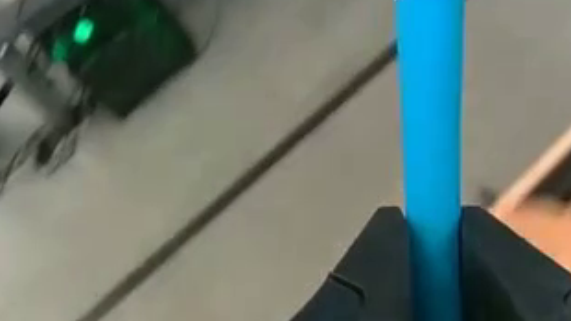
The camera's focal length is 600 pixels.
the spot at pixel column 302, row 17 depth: 2627 millimeters.
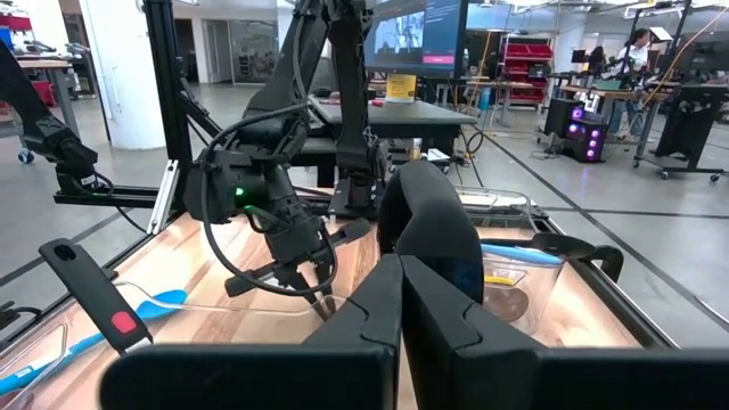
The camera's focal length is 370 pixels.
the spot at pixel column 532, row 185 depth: 3753 millimeters.
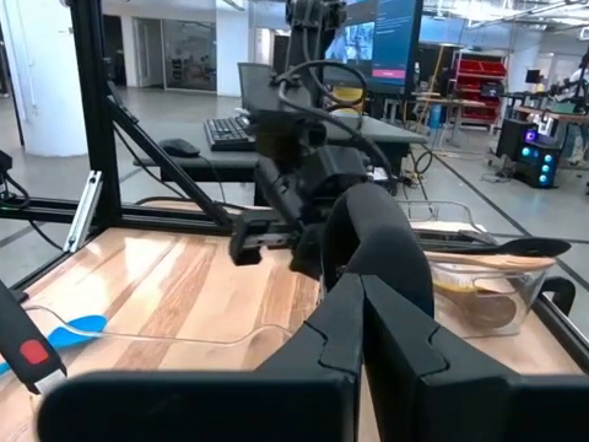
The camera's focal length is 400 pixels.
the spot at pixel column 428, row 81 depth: 4897 millimeters.
